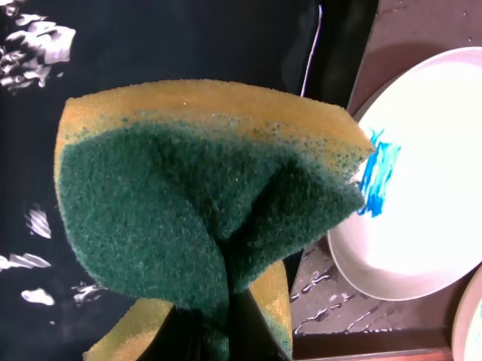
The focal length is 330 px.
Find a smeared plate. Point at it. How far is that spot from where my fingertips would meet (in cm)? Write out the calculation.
Where the fingertips would meet: pixel (214, 296), depth ≈ 9.5 cm
Smeared plate: pixel (445, 178), depth ≈ 25.1 cm
Forward = object depth − fingertip depth = 25.1 − 9.5 = 15.6 cm
Right of the fingertips ≈ 17.8 cm
Down from the fingertips ≈ -3.6 cm
Distance = √(forward² + right² + down²) = √(15.6² + 17.8² + (-3.6)²) = 23.9 cm
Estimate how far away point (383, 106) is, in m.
0.215
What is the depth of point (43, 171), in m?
0.169
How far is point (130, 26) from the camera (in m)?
0.158
